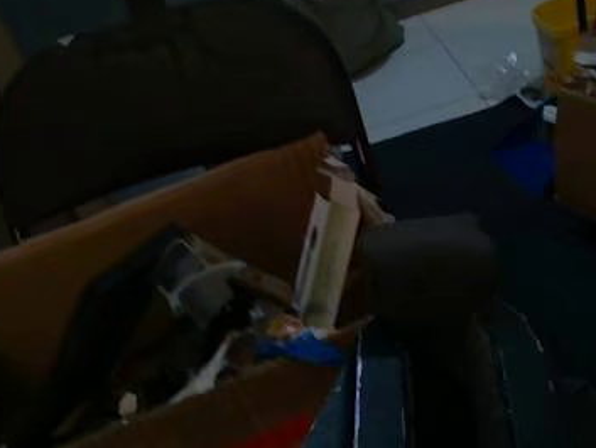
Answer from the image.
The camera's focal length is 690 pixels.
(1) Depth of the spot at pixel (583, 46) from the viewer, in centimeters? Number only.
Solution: 117.1
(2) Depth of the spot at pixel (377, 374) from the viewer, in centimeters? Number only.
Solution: 8.1
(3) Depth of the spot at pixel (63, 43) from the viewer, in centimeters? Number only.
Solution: 77.3
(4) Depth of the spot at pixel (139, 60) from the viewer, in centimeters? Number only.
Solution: 74.9
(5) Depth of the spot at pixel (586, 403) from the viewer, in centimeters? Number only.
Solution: 7.7
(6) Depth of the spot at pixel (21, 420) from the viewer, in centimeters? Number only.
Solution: 64.3
